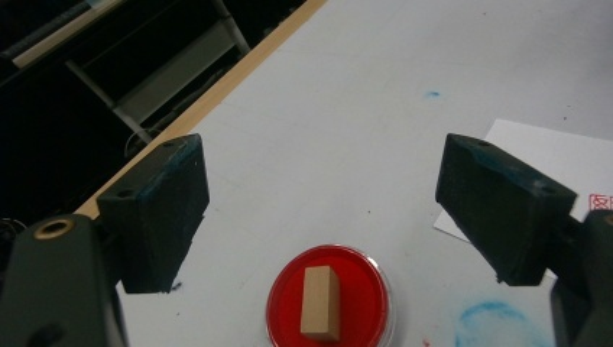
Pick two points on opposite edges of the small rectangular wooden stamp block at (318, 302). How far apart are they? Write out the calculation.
True span: about 2.1 cm
Opposite edges: (302, 302), (339, 302)
Apparent span = 339 - 302 = 37 px
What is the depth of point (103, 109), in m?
1.49
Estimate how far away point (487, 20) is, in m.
0.32
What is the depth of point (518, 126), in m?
0.23
